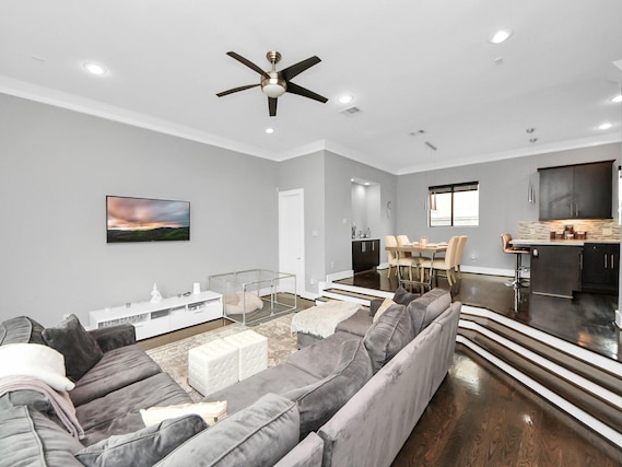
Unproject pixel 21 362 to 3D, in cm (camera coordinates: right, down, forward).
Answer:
(-146, 65, 130)

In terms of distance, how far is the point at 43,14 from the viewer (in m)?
2.20

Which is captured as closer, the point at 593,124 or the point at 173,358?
the point at 173,358

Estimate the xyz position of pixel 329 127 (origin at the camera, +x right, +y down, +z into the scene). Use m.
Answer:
(0.31, -1.87, 4.88)

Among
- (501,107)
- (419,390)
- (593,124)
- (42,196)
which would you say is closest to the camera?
(419,390)

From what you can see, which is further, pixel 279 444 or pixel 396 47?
pixel 396 47

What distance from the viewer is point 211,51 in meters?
2.76

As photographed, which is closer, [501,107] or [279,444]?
[279,444]

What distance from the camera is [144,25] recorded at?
2.38m

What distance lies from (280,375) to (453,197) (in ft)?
23.3

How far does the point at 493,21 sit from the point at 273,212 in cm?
471

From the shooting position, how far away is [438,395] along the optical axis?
2671 millimetres

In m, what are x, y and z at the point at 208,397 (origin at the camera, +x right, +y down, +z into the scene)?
(-0.69, 1.10, 1.81)

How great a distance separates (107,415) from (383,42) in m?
3.69

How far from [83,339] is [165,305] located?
1.98 meters

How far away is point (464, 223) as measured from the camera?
7442mm

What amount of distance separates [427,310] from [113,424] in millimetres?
2316

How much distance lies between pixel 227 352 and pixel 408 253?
4825mm

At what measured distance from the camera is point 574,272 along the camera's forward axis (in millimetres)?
4555

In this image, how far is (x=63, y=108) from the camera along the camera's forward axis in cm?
349

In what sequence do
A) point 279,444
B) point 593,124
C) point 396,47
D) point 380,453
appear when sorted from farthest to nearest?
1. point 593,124
2. point 396,47
3. point 380,453
4. point 279,444

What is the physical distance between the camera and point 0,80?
3.02 metres

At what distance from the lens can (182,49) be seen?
106 inches
